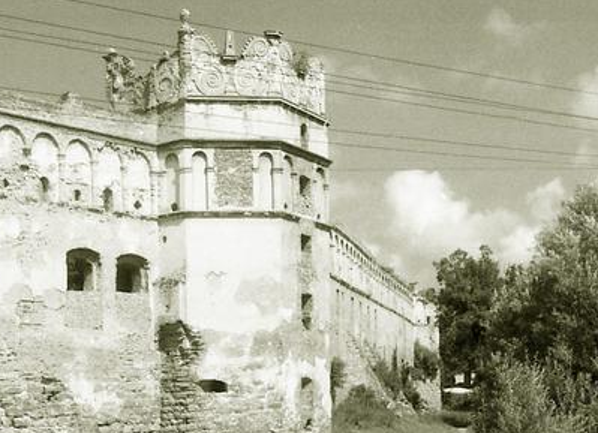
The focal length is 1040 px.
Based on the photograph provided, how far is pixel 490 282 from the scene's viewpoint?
6330 cm

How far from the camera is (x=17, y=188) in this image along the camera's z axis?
80.4 ft

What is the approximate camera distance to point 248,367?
2616cm

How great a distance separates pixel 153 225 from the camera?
2721 centimetres

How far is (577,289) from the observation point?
938 inches

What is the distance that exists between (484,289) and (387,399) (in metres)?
21.5

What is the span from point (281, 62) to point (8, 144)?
309 inches

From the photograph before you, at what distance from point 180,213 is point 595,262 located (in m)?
10.2

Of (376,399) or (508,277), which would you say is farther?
(376,399)

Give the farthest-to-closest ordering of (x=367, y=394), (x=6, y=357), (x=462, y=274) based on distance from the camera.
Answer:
(x=462, y=274), (x=367, y=394), (x=6, y=357)

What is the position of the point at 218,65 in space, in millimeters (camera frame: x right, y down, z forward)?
(-2150, -4018, 27590)

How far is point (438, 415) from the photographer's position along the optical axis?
4864cm

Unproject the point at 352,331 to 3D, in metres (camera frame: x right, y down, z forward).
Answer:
(2.31, 4.98, 45.36)

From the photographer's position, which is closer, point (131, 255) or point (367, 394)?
point (131, 255)

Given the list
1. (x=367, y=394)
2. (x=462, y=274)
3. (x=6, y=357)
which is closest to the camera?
(x=6, y=357)

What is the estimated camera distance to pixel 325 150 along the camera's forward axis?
2938 centimetres

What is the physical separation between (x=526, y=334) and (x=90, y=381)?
10435mm

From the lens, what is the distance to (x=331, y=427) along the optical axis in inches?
1216

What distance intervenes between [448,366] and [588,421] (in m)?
46.0

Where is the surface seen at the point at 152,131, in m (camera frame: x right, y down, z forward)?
(-3.94, -2.29, 27.78)

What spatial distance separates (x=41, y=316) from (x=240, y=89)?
8.00 m

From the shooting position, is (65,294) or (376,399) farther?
(376,399)

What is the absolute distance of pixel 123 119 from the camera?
1072 inches
